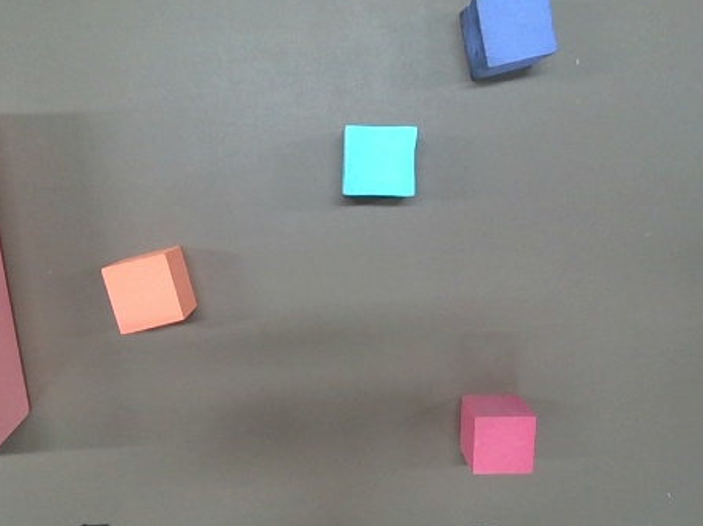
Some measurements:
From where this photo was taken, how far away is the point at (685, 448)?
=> roughly 638 mm
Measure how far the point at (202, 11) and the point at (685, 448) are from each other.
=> roughly 653 mm
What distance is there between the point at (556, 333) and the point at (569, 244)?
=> roughly 90 mm
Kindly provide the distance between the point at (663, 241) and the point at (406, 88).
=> roughly 293 mm
